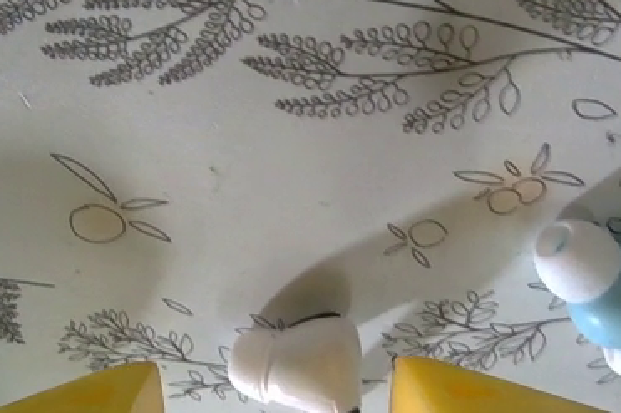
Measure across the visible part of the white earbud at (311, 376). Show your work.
Physical size ~ 2.2 cm
Endpoints: (230, 376), (359, 376)
Apparent size = 359 - 230 = 129 px
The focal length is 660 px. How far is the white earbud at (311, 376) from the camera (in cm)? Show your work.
Distance from the camera = focal length * physical size / apparent size = 660 * 2.2 / 129 = 11.3 cm
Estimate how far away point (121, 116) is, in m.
0.093
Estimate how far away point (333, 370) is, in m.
0.105
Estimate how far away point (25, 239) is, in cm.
10.5
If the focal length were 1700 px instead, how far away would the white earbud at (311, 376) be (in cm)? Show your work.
Distance from the camera = focal length * physical size / apparent size = 1700 * 2.2 / 129 = 29.0 cm
